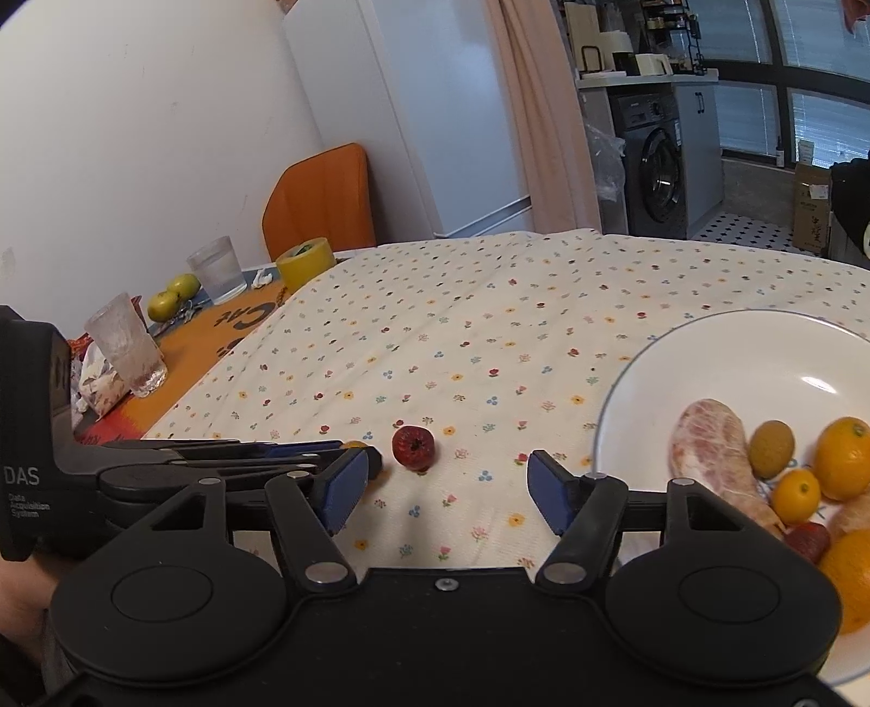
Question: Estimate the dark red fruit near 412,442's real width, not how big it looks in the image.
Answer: 24mm

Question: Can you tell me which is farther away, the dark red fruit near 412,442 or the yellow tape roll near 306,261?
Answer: the yellow tape roll

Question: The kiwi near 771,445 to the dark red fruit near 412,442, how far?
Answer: 187mm

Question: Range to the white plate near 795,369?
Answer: 170mm

